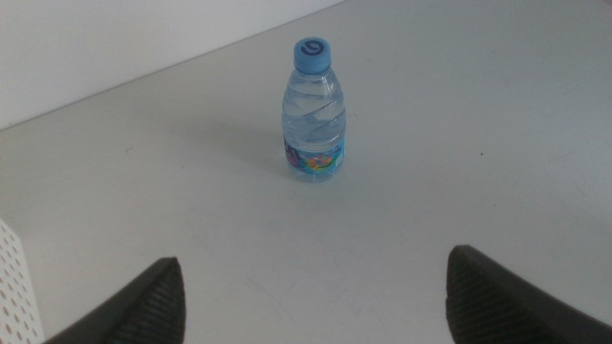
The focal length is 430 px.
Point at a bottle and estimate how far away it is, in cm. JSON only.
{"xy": [315, 114], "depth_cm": 40.4}
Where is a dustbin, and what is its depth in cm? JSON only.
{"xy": [14, 281], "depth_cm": 39.3}
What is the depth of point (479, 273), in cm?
10.0
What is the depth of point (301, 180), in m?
0.487
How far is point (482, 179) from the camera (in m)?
0.473
